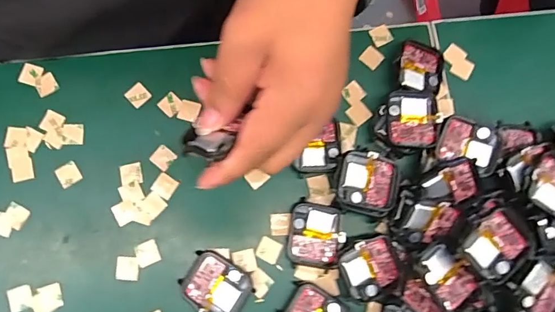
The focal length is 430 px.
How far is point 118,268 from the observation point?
310 millimetres

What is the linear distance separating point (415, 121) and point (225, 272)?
0.576ft

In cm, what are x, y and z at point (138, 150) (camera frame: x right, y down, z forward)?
(-10.6, -0.5, 32.2)

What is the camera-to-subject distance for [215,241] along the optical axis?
12.51 inches

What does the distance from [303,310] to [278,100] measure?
160 millimetres

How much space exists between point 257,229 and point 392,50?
0.174 m

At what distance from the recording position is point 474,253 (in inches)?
11.80

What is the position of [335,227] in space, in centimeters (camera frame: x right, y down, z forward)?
(4.0, 5.0, 32.0)

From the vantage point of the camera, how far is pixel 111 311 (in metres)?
0.307

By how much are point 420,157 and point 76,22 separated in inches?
10.42

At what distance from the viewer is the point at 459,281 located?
307 millimetres

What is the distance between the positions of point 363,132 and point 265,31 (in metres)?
0.144

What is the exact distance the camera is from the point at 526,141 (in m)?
0.338

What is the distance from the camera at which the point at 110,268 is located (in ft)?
1.015

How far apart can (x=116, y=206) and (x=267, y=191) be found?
0.111 metres

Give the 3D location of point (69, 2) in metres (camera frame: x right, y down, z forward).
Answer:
(-0.139, -0.103, 0.273)

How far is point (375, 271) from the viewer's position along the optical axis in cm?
31.0

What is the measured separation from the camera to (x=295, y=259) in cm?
31.6
